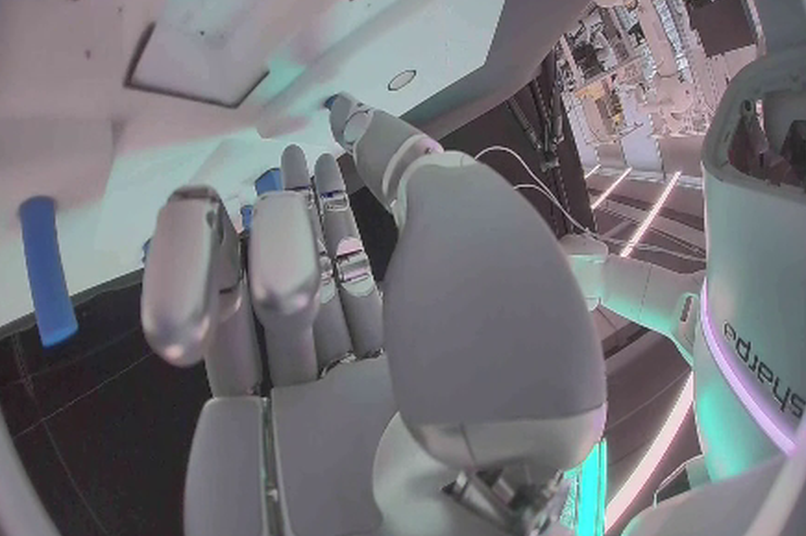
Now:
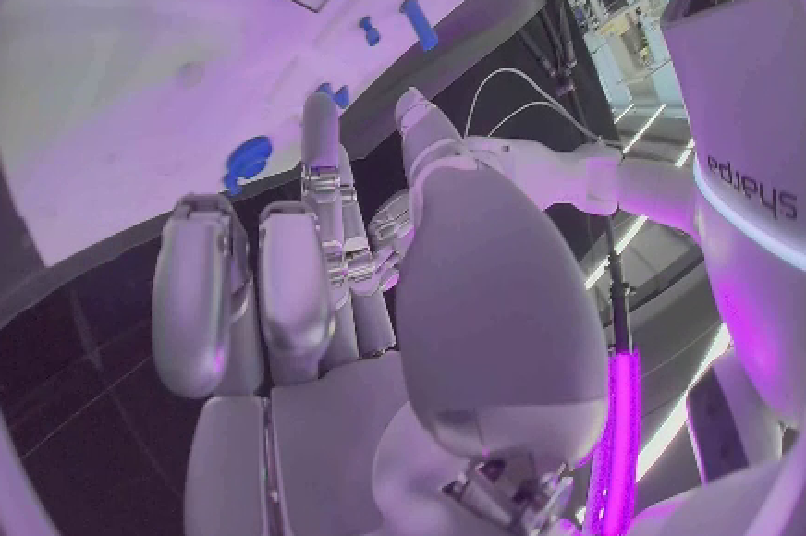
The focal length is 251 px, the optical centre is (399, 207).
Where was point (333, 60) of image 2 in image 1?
[286, 144]
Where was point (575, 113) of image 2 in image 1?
[559, 194]
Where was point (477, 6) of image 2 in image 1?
[477, 78]
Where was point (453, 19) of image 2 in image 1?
[450, 92]
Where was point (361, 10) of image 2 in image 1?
[330, 86]
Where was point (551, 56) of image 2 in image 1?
[538, 128]
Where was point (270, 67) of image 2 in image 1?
[186, 160]
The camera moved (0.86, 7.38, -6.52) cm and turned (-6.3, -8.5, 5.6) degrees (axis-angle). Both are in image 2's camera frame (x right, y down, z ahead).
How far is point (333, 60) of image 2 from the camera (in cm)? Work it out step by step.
Match in image 1: (286, 144)
Lens distortion: too large to triangulate
Estimated depth: about 23.5 cm
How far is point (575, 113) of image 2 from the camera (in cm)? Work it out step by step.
Match in image 1: (559, 194)
Lens distortion: too large to triangulate
Estimated depth: about 60.4 cm
